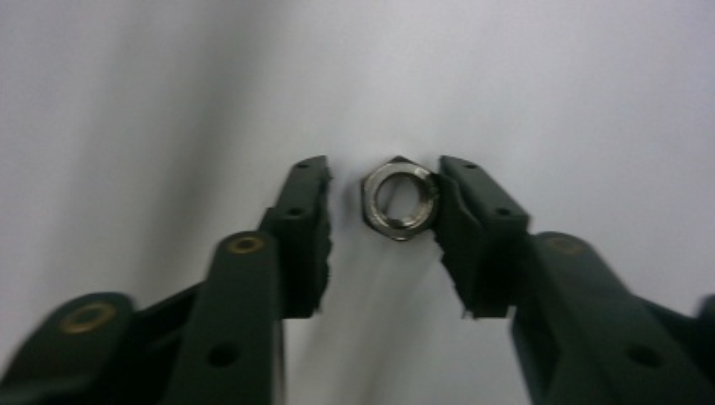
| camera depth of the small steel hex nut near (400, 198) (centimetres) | 10.9 |
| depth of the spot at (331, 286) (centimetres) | 11.5 |
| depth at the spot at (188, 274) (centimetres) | 11.4 |
